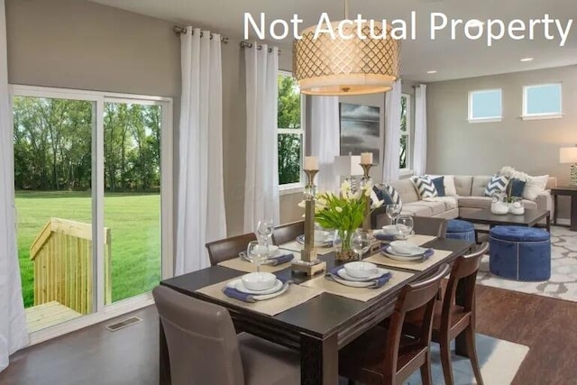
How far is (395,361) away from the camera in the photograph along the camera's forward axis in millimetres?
1872

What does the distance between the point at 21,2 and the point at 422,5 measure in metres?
3.13

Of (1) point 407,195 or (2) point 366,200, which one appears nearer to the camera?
(2) point 366,200

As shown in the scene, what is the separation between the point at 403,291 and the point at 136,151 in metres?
3.06

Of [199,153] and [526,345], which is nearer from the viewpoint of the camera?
[526,345]

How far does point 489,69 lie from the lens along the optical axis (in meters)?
7.23

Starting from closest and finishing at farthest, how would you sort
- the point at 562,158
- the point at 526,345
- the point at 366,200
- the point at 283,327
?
the point at 283,327
the point at 366,200
the point at 526,345
the point at 562,158

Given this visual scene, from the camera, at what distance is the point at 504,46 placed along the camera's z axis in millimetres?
5473

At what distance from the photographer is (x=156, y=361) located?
296 centimetres

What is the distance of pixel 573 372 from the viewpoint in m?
2.74

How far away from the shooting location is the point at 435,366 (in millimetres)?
2842

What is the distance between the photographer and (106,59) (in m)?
3.65

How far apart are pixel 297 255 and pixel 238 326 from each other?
775 mm

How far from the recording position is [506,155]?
8031 millimetres

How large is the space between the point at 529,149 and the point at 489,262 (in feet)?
12.7

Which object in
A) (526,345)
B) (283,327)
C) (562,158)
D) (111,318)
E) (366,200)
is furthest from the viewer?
(562,158)

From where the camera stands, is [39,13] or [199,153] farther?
[199,153]

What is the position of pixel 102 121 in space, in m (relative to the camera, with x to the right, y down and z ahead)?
(-1.57, -0.60, 3.71)

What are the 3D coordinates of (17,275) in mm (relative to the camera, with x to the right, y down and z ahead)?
(-1910, 585, 3096)

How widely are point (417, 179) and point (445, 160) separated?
1662 mm

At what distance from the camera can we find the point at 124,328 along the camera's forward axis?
3543mm

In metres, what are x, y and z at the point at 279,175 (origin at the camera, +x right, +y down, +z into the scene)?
(-0.11, -0.22, 5.62)

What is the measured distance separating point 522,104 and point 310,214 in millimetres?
7012
